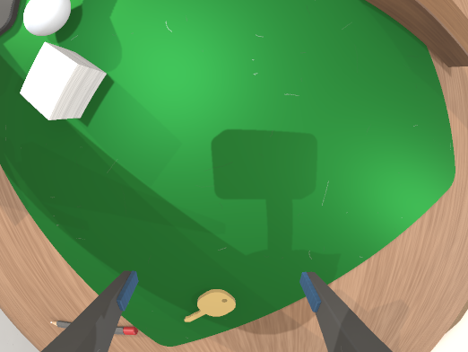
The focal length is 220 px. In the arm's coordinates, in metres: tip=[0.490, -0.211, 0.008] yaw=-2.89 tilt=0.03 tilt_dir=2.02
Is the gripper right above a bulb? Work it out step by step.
Bulb: at (56, 18)
Spot straight below the gripper: (218, 245)
Error right in the picture ≈ -0.088 m
Error up in the picture ≈ 0.142 m
Picture right, in the arm's axes = (cos(yaw), sin(yaw)) = (cos(-2.89), sin(-2.89)) = (-0.969, -0.249)
Picture up, in the arm's axes = (-sin(yaw), cos(yaw)) = (0.249, -0.969)
Move = error right × picture right + error up × picture up = -0.088 × (-0.969, -0.249) + 0.142 × (0.249, -0.969) = (0.121, -0.116) m
Target = tip + move = (0.490, -0.211) + (0.121, -0.116) = (0.611, -0.327) m
Distance to move = √(0.121² + (-0.116)²) = 0.168 m
Lined up (within 0.02 m)? 0.168 ≥ 0.02, so no
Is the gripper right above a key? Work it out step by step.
Key: at (213, 304)
Spot straight below the gripper: (218, 245)
Error right in the picture ≈ -0.003 m
Error up in the picture ≈ -0.051 m
Picture right, in the arm's axes = (cos(yaw), sin(yaw)) = (cos(-2.89), sin(-2.89)) = (-0.969, -0.249)
Picture up, in the arm's axes = (-sin(yaw), cos(yaw)) = (0.249, -0.969)
Move = error right × picture right + error up × picture up = -0.003 × (-0.969, -0.249) + (-0.051) × (0.249, -0.969) = (-0.010, 0.050) m
Target = tip + move = (0.490, -0.211) + (-0.010, 0.050) = (0.480, -0.161) m
Distance to move = √((-0.010)² + 0.050²) = 0.051 m
Lined up (within 0.02 m)? 0.051 ≥ 0.02, so no
